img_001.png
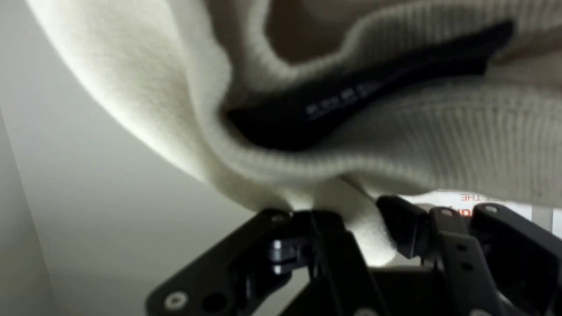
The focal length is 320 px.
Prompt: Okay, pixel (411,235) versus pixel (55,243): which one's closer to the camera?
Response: pixel (411,235)

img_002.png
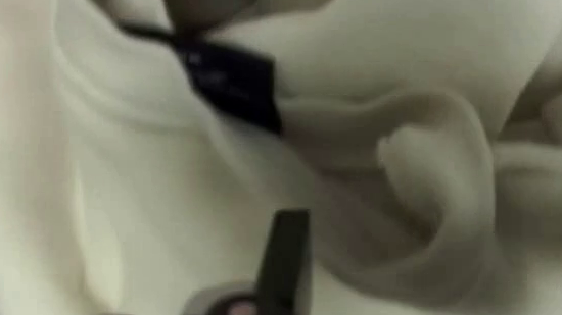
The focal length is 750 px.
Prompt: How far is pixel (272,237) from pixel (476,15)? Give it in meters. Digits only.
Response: 0.074

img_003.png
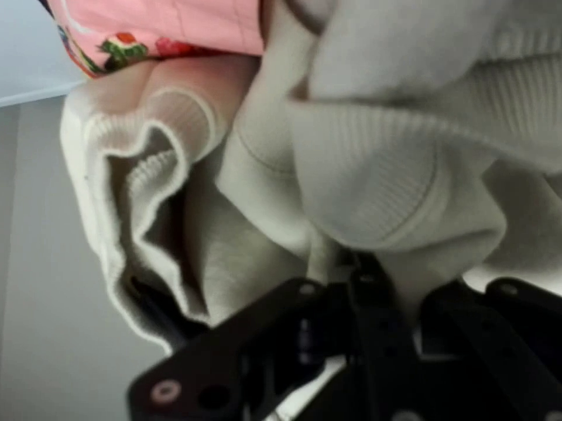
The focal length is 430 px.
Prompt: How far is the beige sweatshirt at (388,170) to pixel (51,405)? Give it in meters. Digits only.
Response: 1.059

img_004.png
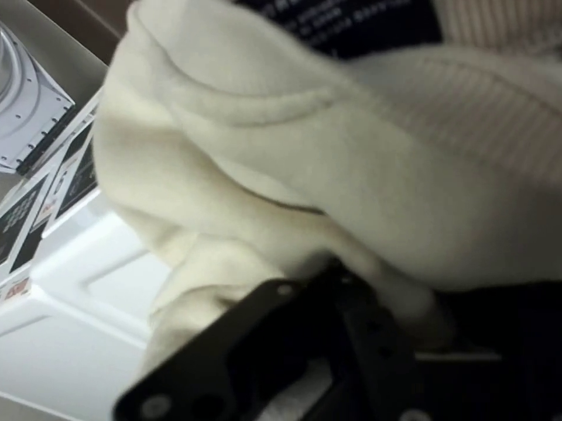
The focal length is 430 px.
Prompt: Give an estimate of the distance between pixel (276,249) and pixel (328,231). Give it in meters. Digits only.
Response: 0.016

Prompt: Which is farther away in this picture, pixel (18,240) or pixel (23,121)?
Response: pixel (23,121)

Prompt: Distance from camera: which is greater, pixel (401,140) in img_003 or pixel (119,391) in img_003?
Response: pixel (119,391) in img_003

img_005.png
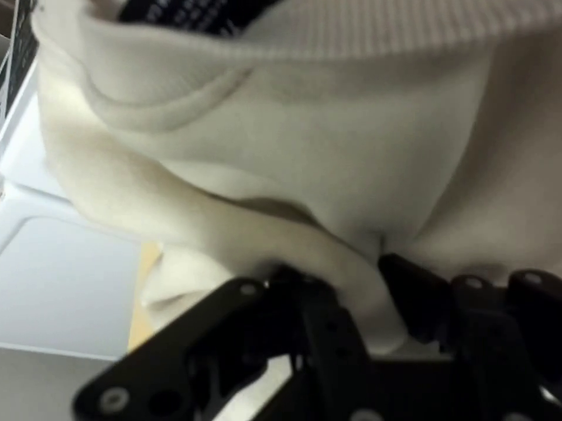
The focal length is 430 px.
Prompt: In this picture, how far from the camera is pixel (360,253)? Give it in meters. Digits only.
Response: 0.129

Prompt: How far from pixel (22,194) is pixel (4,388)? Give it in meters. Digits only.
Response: 0.807

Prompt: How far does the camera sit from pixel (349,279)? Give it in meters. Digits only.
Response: 0.119

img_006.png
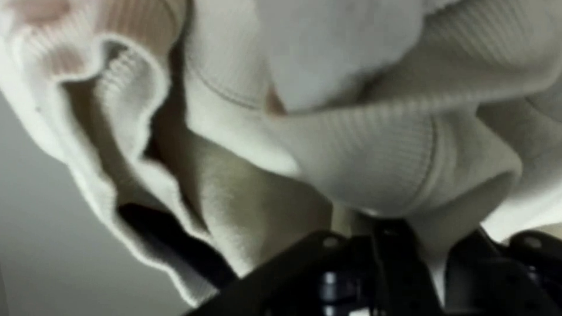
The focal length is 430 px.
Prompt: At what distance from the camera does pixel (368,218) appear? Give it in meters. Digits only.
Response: 0.136

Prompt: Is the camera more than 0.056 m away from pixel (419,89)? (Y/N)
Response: Y.

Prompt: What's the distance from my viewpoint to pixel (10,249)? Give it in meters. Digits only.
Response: 1.044

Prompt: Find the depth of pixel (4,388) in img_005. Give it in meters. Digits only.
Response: 0.981

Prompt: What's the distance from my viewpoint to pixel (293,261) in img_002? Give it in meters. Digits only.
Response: 0.135

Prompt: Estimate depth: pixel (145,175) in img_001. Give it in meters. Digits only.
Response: 0.850

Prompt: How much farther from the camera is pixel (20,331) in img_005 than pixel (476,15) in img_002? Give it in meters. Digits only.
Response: 0.699

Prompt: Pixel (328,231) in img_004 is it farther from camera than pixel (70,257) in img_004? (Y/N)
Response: N.

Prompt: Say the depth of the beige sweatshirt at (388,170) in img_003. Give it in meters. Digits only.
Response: 0.113

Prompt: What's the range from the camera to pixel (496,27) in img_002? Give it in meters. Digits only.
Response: 0.172

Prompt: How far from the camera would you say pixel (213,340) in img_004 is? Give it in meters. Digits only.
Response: 0.100

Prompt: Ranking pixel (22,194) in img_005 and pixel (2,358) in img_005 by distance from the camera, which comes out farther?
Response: pixel (2,358) in img_005

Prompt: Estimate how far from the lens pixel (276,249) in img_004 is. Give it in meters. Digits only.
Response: 0.125

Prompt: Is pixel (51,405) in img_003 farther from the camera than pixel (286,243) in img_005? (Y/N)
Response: Y.

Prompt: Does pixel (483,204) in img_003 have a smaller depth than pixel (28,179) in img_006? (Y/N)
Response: Y.

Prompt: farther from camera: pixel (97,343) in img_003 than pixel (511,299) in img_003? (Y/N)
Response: Y.

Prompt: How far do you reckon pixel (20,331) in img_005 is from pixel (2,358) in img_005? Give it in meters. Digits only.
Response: 0.211

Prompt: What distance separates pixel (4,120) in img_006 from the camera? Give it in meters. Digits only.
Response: 0.970

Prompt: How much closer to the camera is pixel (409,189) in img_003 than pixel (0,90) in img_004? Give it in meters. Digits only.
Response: 1.060

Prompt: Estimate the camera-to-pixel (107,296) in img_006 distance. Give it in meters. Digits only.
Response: 0.942

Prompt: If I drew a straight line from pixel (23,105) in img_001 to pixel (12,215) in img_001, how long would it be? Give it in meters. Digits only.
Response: 0.323

